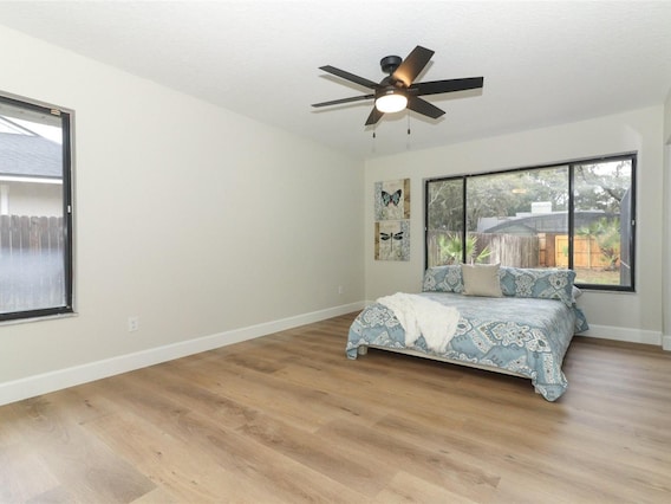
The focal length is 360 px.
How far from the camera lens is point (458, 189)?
18.0ft

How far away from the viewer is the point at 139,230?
3.45 m

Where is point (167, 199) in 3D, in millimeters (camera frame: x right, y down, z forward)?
(-1682, -528, 3651)

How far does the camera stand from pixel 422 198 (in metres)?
5.77

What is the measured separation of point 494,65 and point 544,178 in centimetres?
236

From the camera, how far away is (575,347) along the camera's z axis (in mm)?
3930

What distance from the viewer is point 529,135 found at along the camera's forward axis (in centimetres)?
471

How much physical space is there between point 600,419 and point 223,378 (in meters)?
2.85

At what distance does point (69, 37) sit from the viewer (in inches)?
111

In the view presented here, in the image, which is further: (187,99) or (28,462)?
(187,99)

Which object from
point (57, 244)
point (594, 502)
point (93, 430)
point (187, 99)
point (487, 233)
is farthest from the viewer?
point (487, 233)

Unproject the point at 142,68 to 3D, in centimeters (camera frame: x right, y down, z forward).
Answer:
(-172, -164, 325)

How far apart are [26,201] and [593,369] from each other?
5.00 metres

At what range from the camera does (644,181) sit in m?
3.97

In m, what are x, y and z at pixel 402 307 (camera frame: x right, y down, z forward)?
(0.68, 0.55, 3.57)

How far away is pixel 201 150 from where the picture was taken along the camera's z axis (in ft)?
12.9

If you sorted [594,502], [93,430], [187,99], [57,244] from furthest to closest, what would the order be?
[187,99] → [57,244] → [93,430] → [594,502]

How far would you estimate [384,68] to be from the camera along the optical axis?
2.84 m

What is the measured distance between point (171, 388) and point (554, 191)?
5.00 meters

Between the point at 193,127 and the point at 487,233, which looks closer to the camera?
the point at 193,127

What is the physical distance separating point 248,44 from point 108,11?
36.3 inches

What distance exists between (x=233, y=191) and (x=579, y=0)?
3.55 meters

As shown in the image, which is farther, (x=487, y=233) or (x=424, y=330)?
(x=487, y=233)
